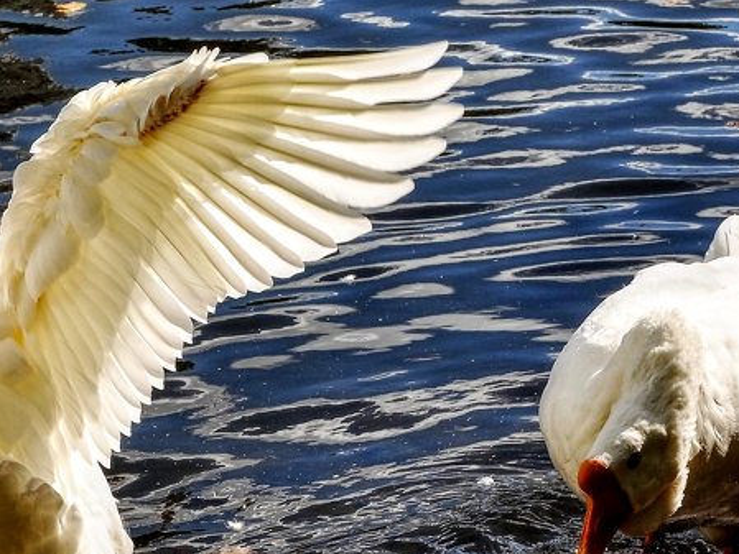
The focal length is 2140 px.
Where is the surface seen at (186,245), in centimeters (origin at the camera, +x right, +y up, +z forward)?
(-47, 8, 551)

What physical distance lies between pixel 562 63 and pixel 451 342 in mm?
2875

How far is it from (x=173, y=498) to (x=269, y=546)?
1.69ft

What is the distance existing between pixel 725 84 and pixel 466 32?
1.39 metres

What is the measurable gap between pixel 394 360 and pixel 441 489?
1.01m

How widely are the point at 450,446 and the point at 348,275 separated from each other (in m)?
1.56

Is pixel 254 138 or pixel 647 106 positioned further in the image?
pixel 647 106

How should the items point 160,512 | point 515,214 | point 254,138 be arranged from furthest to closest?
point 515,214, point 160,512, point 254,138

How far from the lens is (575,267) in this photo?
29.3 feet

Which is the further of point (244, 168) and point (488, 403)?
point (488, 403)

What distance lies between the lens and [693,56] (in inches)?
432

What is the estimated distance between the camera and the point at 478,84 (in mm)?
10612

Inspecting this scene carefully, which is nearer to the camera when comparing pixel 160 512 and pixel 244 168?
pixel 244 168

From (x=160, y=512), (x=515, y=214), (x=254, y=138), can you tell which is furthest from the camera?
(x=515, y=214)

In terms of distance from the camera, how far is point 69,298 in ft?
18.7

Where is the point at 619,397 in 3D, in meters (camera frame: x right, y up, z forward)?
(0.74, -0.35, 6.42)

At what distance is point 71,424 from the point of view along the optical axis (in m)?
5.99

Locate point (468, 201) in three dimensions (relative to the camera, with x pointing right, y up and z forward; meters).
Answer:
(0.44, 0.34, 9.58)

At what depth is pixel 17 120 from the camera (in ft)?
32.5

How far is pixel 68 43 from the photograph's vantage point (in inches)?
426

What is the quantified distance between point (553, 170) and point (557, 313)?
4.39 feet

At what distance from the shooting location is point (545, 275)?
8888 mm

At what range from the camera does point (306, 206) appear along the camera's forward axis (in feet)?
17.5
